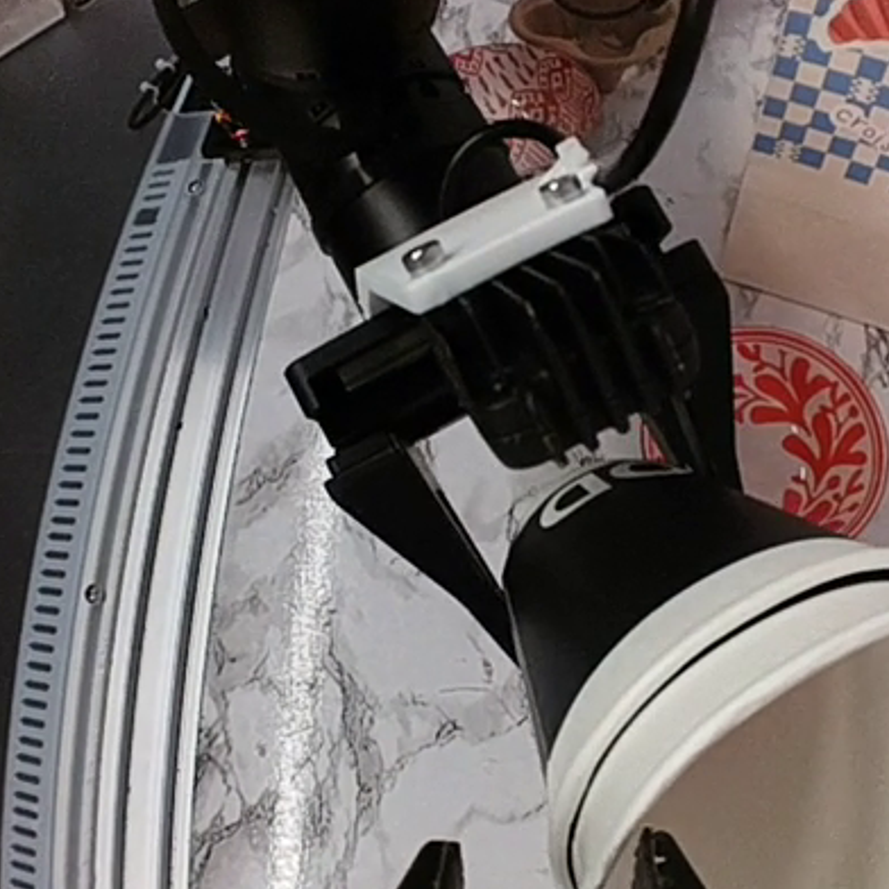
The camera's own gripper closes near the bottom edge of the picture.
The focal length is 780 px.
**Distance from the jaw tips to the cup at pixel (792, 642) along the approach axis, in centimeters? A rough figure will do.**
Approximately 1 cm.

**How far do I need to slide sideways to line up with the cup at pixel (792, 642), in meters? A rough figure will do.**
Right: 0.03 m.

